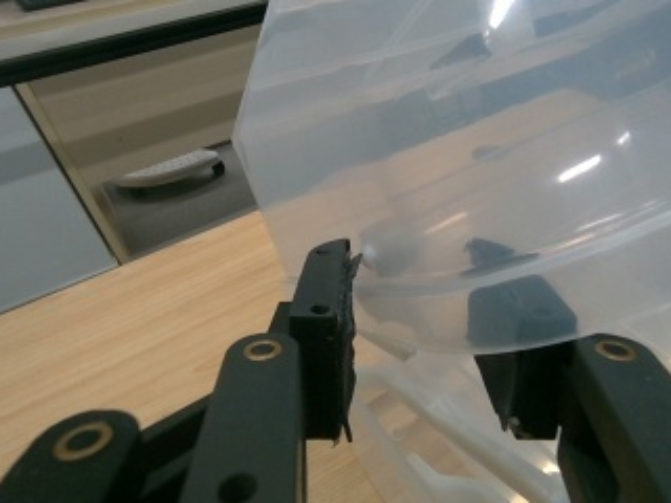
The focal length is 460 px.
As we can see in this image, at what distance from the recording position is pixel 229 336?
36.1 cm

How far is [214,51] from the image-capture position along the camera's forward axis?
1282 millimetres

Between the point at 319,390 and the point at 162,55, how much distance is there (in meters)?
1.345

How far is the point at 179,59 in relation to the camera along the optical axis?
1.248m

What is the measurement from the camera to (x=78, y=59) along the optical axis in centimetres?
87.6

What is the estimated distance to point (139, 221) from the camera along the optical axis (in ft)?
5.594

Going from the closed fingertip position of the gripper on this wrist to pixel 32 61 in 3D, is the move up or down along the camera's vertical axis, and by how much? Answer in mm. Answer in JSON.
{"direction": "up", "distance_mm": 350}

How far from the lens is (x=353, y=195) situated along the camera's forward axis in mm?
172

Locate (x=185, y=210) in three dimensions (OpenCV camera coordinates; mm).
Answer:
(-554, -152, 1721)

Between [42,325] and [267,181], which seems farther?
[42,325]

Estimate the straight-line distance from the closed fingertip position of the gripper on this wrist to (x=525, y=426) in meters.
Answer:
0.043

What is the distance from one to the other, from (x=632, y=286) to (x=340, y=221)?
111 mm

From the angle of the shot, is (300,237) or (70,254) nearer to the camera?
(300,237)

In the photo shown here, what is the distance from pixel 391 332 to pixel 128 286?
0.384m

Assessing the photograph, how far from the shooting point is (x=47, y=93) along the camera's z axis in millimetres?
1144

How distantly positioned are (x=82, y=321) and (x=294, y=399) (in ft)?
1.322

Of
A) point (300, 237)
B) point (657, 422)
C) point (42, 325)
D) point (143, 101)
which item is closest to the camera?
point (657, 422)

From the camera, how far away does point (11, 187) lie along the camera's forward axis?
1172 mm

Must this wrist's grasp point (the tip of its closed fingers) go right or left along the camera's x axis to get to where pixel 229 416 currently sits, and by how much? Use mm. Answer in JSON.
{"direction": "left", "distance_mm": 31}

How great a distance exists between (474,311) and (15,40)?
1.310 m

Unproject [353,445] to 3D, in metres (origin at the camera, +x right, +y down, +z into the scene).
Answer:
(0.011, 0.114, 0.267)

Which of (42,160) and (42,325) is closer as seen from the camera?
(42,325)

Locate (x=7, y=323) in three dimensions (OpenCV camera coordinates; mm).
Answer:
(-291, 64, 418)

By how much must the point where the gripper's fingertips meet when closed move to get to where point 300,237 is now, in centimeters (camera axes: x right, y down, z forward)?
(-3.1, -1.2, 6.9)

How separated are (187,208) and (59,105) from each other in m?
0.612

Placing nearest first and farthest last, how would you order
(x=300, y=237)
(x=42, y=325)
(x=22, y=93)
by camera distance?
1. (x=300, y=237)
2. (x=42, y=325)
3. (x=22, y=93)

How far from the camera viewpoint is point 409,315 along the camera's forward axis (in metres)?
0.097
